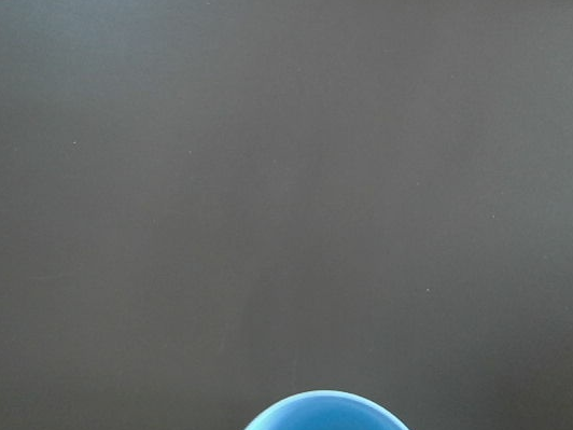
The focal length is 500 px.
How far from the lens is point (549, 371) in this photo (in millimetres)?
245

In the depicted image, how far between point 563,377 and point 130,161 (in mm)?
276

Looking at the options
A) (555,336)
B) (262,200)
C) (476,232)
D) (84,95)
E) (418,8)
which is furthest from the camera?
(84,95)

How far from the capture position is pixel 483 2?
0.323 metres

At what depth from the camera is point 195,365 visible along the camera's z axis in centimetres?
27.4

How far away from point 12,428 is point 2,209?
0.137m

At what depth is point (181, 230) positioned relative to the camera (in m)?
0.303

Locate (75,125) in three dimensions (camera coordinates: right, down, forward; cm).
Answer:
(-14.6, -6.2, 34.3)

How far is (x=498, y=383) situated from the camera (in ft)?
0.809

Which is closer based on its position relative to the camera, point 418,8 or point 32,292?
point 32,292

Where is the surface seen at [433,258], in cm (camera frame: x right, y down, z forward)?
(8.0, 2.3, 27.2)

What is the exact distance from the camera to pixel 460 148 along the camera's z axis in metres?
0.291

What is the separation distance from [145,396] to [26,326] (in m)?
0.088

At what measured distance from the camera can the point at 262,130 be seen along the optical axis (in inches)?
12.50

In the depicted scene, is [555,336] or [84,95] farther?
[84,95]

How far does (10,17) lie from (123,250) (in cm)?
23.2

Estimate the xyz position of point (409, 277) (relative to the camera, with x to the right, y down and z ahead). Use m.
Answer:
(0.067, 0.034, 0.271)

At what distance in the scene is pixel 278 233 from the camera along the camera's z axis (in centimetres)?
29.2

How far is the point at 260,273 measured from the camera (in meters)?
0.286

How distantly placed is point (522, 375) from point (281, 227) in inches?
5.76

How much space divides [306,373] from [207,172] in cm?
13.5

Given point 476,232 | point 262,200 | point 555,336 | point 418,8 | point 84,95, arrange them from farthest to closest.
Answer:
point 84,95
point 418,8
point 262,200
point 476,232
point 555,336

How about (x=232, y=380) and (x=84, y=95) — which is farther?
(x=84, y=95)
